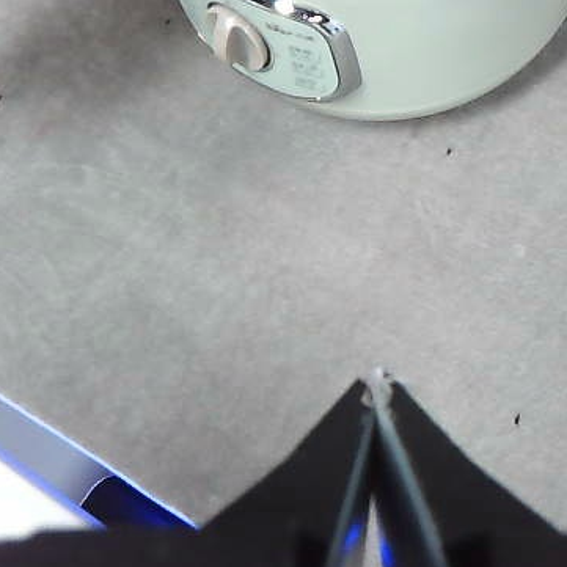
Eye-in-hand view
Question: Based on this photo, what's the distance between the pot seen at (399, 36) and the knob seen at (236, 41)? Reply in plain English.
Answer: I get 3.3 in.

Question: How long is the knob? Reply in plain English.
Answer: 1.5 in end to end.

Question: camera to the pot distance pls
Reply in plain English.
Answer: I'd estimate 13.8 in.

